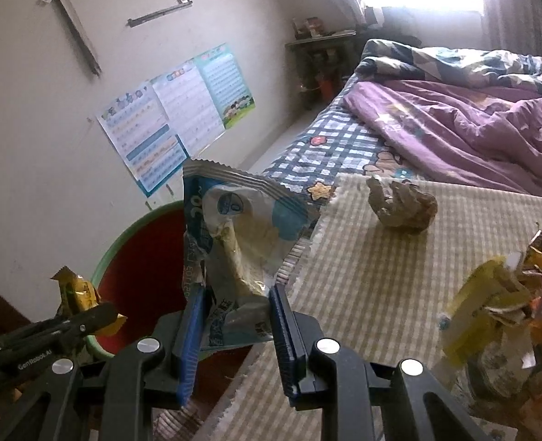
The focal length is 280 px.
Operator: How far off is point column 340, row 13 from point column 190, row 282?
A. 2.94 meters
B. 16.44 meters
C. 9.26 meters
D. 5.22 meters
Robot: A
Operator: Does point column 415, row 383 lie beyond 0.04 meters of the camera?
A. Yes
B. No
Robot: A
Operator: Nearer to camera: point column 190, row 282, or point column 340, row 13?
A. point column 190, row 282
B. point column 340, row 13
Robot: A
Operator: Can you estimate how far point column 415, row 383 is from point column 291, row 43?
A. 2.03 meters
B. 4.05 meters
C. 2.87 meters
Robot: C
